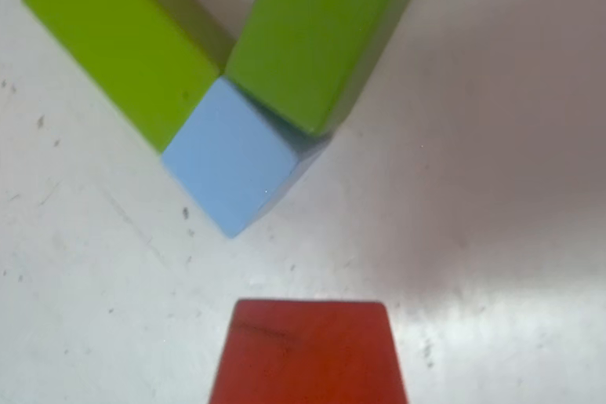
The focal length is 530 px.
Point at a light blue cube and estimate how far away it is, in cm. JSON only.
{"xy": [234, 155], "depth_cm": 14.5}
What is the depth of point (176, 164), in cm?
15.1
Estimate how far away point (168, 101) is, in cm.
14.9
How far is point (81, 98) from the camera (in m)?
0.190
